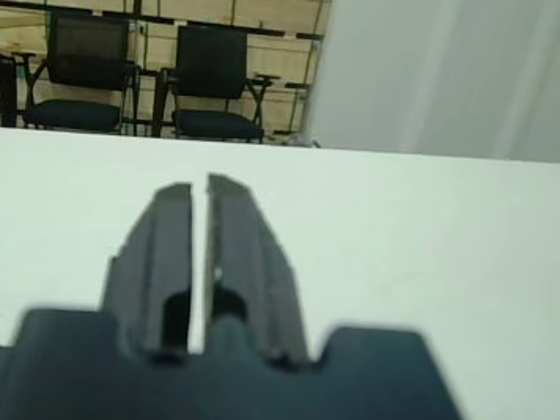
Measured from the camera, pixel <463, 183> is 0.64 m away.
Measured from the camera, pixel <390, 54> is 3.17 m away.
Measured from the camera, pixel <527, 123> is 3.39 m away.
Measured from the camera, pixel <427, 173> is 0.66 m away.
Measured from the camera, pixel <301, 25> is 3.06 m away.
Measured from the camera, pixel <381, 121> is 3.31 m away.
